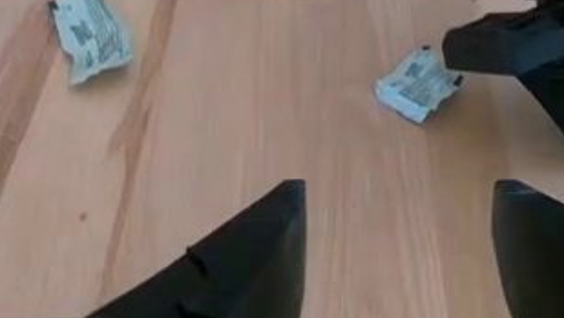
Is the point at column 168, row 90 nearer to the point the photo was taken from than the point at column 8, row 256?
no
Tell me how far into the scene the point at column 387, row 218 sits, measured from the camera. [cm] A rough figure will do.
approx. 28 centimeters
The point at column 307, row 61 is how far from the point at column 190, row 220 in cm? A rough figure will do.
approx. 11 centimeters
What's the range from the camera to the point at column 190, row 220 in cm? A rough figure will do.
approx. 25 centimeters
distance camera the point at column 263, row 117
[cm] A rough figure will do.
approx. 29 centimeters
